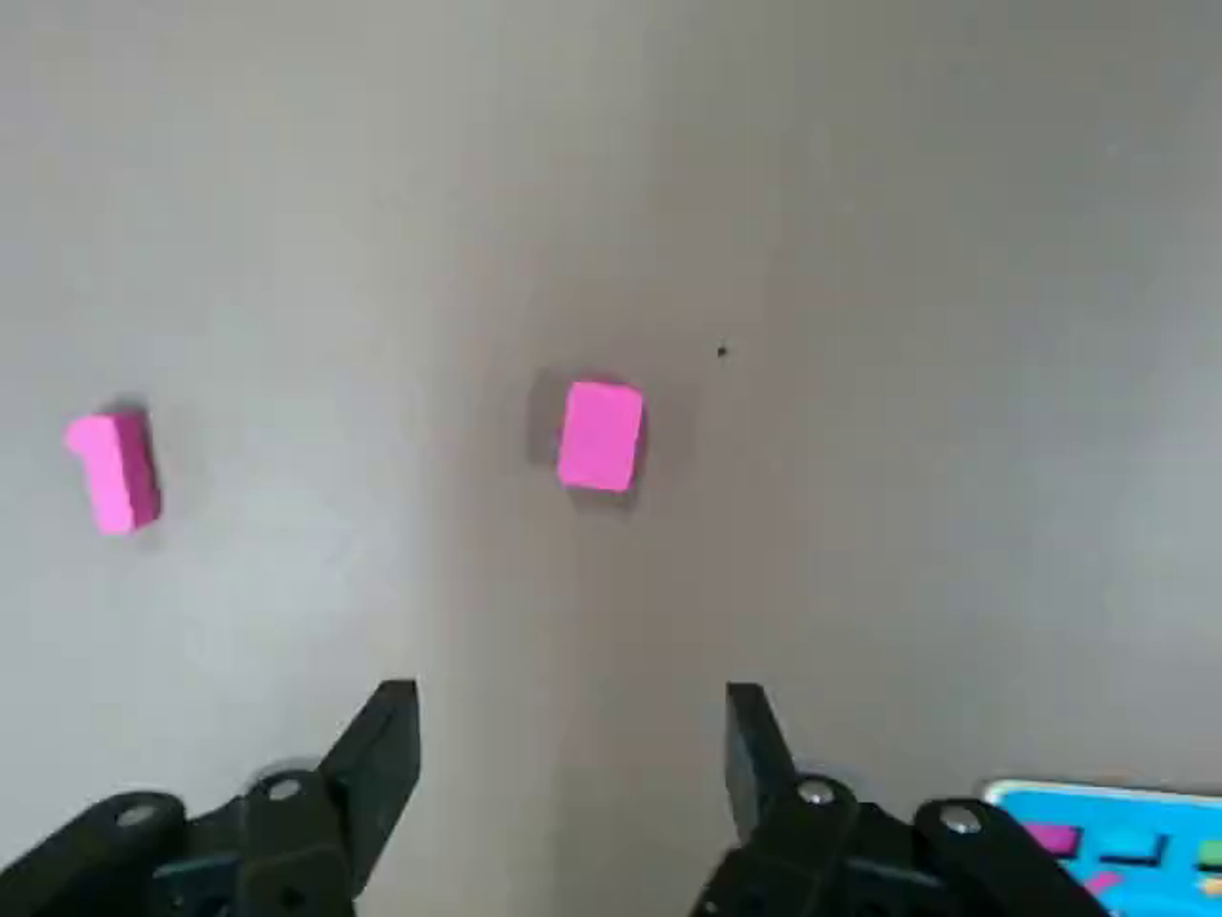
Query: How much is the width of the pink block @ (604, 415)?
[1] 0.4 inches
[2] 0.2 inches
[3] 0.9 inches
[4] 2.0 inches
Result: [3]
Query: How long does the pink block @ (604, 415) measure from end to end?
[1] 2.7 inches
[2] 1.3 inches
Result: [2]
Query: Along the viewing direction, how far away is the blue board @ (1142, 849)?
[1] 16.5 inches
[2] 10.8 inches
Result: [2]
